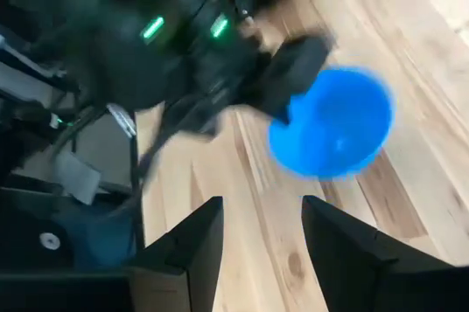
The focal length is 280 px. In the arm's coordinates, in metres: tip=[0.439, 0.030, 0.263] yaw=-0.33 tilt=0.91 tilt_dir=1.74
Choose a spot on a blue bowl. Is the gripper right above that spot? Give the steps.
Blue bowl: at (332, 123)
Going straight down, the gripper lands at: (375, 257)
Offset right in the picture ~ -0.010 m
Offset up in the picture ~ 0.137 m
Picture right, in the arm's axes = (cos(yaw), sin(yaw)) = (cos(-0.33), sin(-0.33)) = (0.946, -0.324)
Picture up, in the arm's axes = (-sin(yaw), cos(yaw)) = (0.324, 0.946)
Move = offset right * picture right + offset up * picture up = -0.010 * (0.946, -0.324) + 0.137 * (0.324, 0.946) = (0.035, 0.133) m
Goal = tip + move = (0.439, 0.030) + (0.035, 0.133) = (0.474, 0.163) m
Distance to move = sqrt(0.035**2 + 0.133**2) = 0.138 m
Lined up (within 0.02 m)? 0.138 >= 0.02, so no
